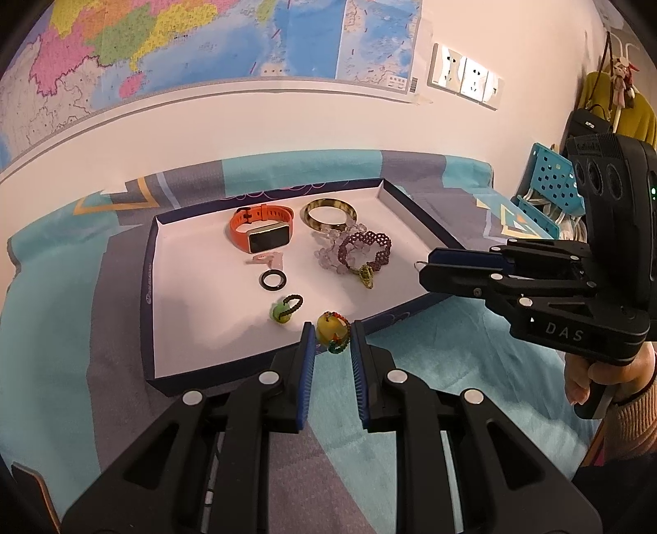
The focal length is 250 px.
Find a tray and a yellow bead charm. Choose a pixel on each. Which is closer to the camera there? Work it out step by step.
Tray: at (148, 288), depth: about 16.4 cm
Yellow bead charm: at (328, 331), depth: about 12.2 cm
Depths: 12.2 < 16.4
Closer: yellow bead charm
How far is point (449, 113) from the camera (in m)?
0.395
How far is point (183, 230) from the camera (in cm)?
24.3
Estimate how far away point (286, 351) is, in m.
0.097
